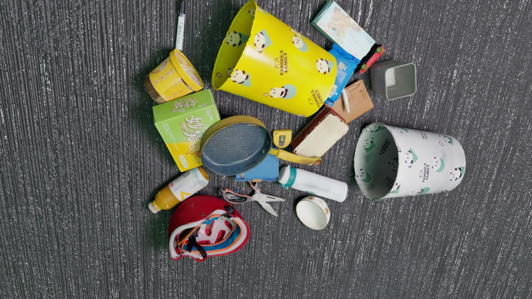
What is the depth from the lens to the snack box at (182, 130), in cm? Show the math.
Opposite edges: (178, 98), (201, 165)
Actual size across the line of sight ≈ 19.2 cm
Apparent size = √((201 - 178)² + (165 - 98)²) = 71 px
Focal length ≈ 380 px
Distance from the camera = focal length · actual size / apparent size = 380 · 19.2 / 71 = 102.8 cm
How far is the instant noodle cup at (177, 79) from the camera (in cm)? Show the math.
Opposite edges: (151, 98), (192, 65)
Actual size across the line of sight ≈ 13.5 cm
Apparent size = √((192 - 151)² + (98 - 65)²) = 53 px
Distance from the camera = focal length · actual size / apparent size = 380 · 13.5 / 53 = 96.8 cm
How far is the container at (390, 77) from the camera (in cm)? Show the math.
Opposite edges: (370, 79), (416, 79)
Actual size across the line of sight ≈ 13.3 cm
Apparent size = 416 - 370 = 46 px
Distance from the camera = focal length · actual size / apparent size = 380 · 13.3 / 46 = 109.9 cm
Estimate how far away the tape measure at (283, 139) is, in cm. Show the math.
Opposite edges: (272, 137), (292, 137)
Actual size across the line of sight ≈ 5.9 cm
Apparent size = 292 - 272 = 20 px
Distance from the camera = focal length · actual size / apparent size = 380 · 5.9 / 20 = 112.1 cm
